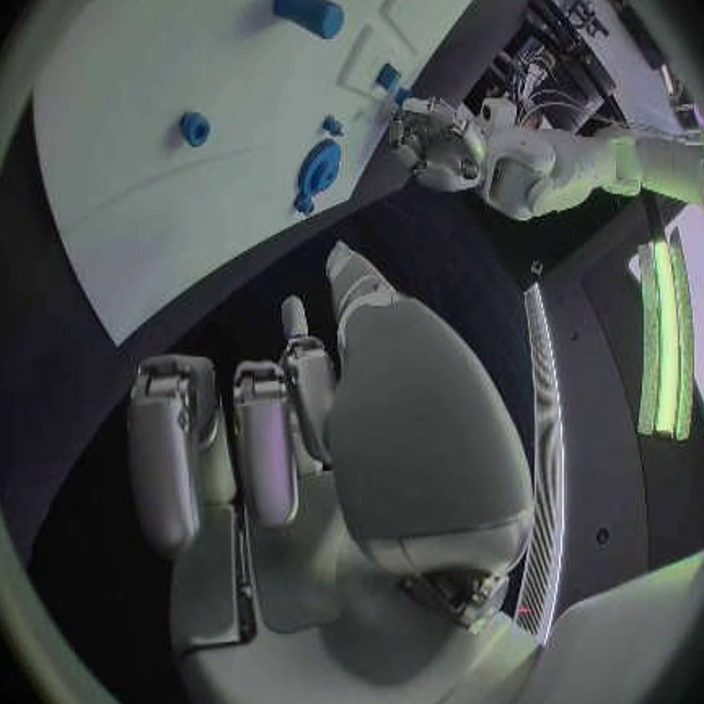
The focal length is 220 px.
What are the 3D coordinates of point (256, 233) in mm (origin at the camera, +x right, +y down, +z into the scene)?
(-109, -107, 222)

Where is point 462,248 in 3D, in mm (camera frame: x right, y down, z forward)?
(885, -662, 1551)

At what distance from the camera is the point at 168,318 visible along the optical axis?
186 mm

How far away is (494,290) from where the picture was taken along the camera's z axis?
159.3cm

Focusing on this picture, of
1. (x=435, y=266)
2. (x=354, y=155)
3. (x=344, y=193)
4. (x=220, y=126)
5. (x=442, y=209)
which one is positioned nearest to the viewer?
(x=220, y=126)

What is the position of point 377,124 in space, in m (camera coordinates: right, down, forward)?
(0.035, -0.257, 0.243)

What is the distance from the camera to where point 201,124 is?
0.068m

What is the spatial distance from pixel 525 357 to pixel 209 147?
2124 mm

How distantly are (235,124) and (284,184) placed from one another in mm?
106

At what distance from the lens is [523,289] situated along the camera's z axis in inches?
79.14

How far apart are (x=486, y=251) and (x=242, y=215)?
2.251 meters

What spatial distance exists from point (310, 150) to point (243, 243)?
108 millimetres

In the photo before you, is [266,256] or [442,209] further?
[442,209]

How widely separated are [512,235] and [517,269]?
31.5 cm

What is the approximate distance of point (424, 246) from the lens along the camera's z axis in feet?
4.269

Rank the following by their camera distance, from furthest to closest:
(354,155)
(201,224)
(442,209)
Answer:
(442,209) → (354,155) → (201,224)

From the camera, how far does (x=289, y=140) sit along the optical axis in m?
0.155

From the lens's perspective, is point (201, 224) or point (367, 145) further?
point (367, 145)

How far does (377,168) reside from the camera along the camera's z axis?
0.391 m

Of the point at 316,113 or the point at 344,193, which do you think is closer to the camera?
the point at 316,113

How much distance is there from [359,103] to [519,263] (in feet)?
8.572

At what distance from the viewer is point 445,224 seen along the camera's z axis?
1.562m

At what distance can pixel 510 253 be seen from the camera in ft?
6.358
